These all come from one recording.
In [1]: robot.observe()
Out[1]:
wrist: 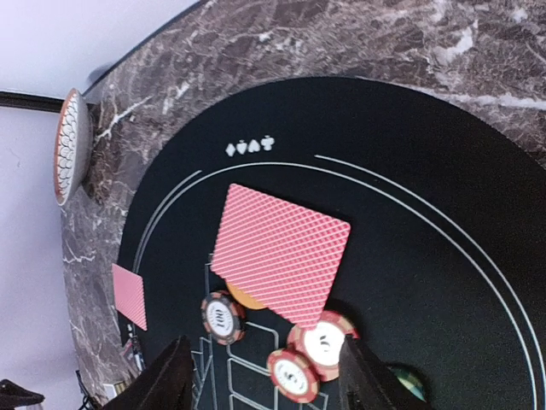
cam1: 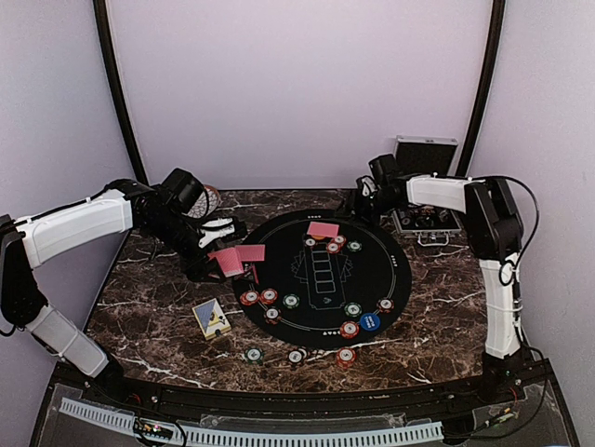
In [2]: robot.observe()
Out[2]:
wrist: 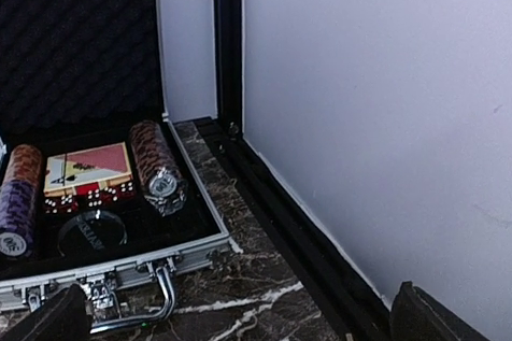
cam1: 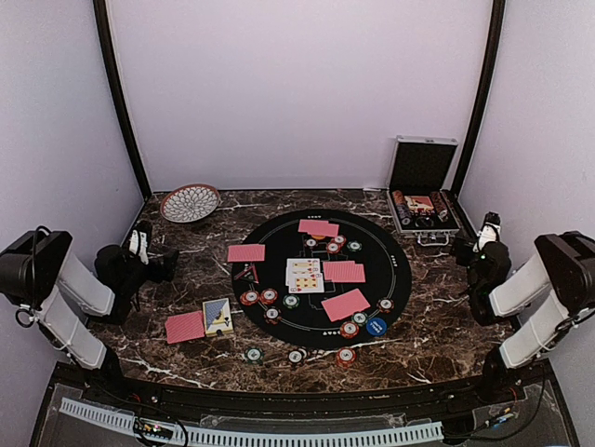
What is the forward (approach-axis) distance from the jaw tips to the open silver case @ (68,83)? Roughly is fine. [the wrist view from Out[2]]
27cm along the approach axis.

